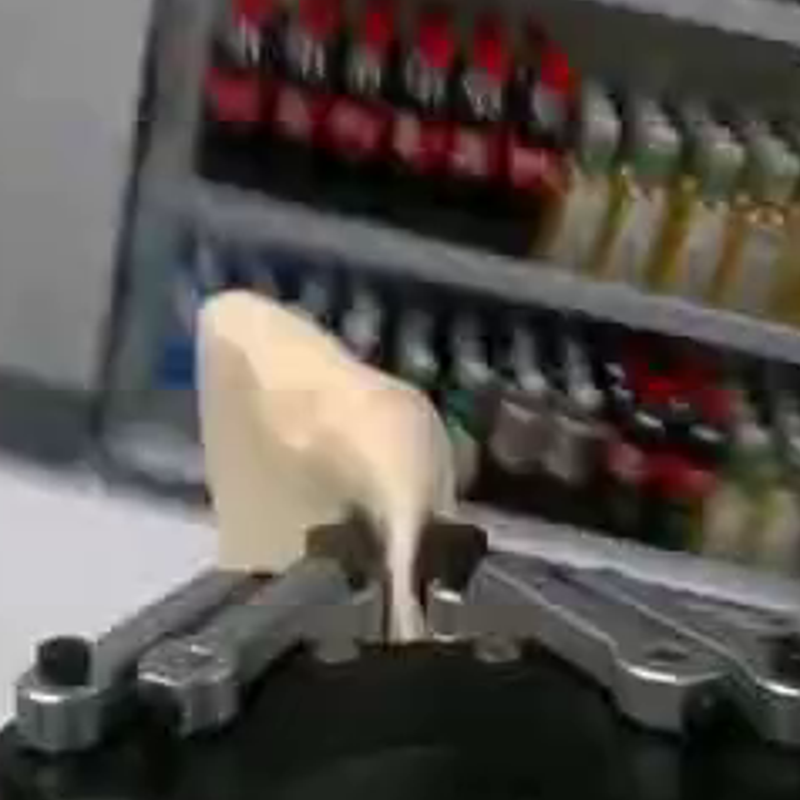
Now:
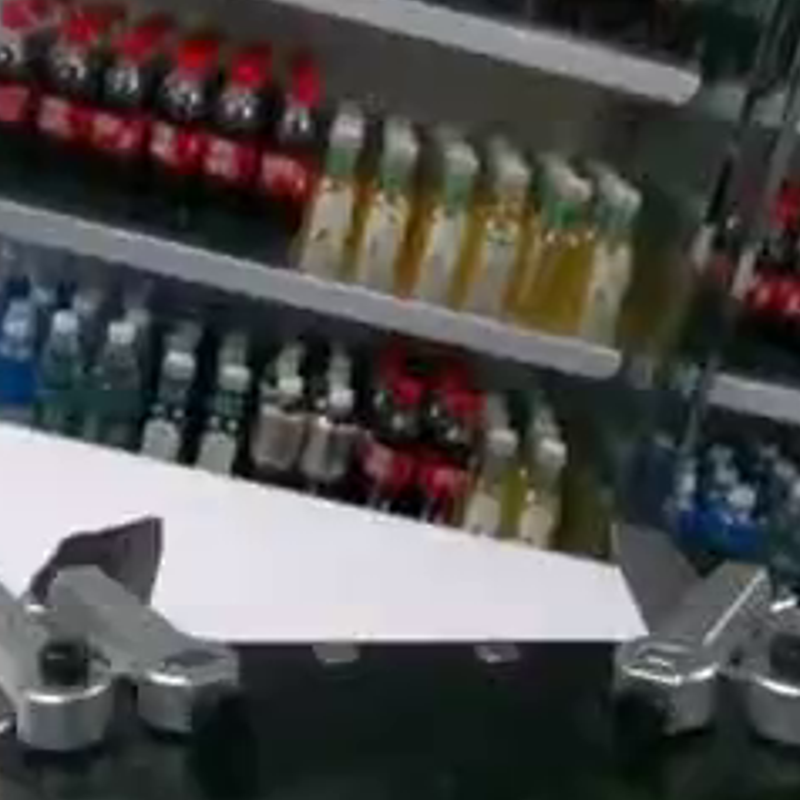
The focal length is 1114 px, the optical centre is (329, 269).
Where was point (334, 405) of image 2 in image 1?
[577, 402]
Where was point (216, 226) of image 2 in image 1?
[463, 223]
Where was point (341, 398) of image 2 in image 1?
[584, 395]
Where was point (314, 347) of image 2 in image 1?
[549, 341]
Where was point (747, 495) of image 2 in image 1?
out of view
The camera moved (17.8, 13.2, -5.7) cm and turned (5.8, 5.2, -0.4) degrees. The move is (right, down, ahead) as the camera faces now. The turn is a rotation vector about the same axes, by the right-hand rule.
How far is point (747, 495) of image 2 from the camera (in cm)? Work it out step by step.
In image 1: out of view, so can't triangulate
Depth by eye ≈ 146.1 cm
